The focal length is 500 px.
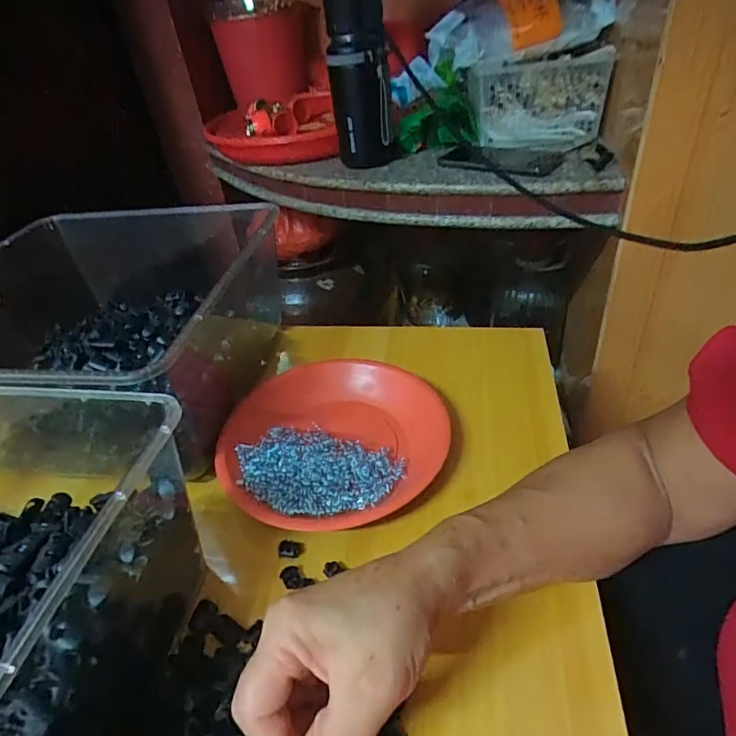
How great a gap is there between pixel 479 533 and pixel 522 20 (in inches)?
32.38

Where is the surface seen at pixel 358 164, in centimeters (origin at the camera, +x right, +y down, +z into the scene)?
(-1.5, -32.1, 79.5)

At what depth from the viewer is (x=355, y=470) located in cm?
41.0

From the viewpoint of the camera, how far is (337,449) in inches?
16.86

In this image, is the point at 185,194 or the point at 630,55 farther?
the point at 185,194

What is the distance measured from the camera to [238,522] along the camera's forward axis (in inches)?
15.71

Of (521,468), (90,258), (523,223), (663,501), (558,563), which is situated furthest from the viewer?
(523,223)

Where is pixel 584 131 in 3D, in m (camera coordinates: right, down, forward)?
(0.340, -0.371, 0.789)

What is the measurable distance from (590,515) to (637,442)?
2.63 inches

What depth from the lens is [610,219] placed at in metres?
0.692

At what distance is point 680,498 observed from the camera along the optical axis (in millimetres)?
318

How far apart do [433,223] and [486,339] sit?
281 millimetres

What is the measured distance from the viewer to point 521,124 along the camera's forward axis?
805 mm

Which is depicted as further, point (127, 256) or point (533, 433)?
point (127, 256)

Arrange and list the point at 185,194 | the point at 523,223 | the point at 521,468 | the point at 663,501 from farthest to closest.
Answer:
the point at 185,194
the point at 523,223
the point at 521,468
the point at 663,501

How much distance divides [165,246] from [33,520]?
36.8 centimetres

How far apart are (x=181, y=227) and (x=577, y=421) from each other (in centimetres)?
72.3

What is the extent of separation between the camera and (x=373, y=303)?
4.490ft

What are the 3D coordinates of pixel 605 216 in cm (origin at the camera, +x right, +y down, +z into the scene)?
(32.4, -20.6, 68.8)

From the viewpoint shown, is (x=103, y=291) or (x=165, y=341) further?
(x=103, y=291)

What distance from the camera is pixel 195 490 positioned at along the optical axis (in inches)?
17.10

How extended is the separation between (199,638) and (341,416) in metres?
0.217

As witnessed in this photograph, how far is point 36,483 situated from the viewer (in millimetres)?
433
